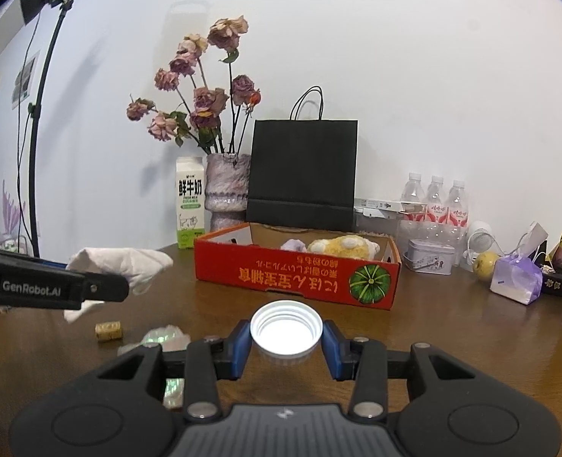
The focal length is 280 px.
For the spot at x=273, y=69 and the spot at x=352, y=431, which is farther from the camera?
The spot at x=273, y=69
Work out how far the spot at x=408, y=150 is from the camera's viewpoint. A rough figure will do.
677 mm
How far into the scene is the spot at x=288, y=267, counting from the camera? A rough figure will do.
412 mm
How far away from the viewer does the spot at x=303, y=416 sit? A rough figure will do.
50 mm
